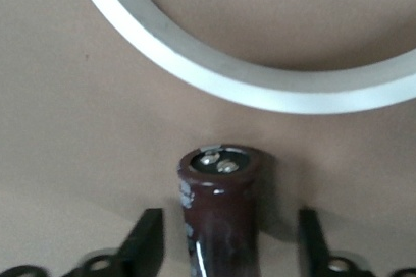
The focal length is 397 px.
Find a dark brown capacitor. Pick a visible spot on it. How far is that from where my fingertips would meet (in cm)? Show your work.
Where the fingertips would meet: at (229, 242), depth ≈ 16.4 cm
Dark brown capacitor: at (220, 237), depth ≈ 13.4 cm
Ahead = object depth - fingertip depth = 13.4 - 16.4 = -3.0 cm
Right of the fingertips ≈ -0.1 cm
Down from the fingertips ≈ -1.3 cm
Total distance = √(ahead² + right² + down²) = √((-3.0)² + (-0.1)² + (-1.3)²) = 3.3 cm
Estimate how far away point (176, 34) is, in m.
0.135
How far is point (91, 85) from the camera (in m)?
0.155
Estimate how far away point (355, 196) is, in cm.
15.0
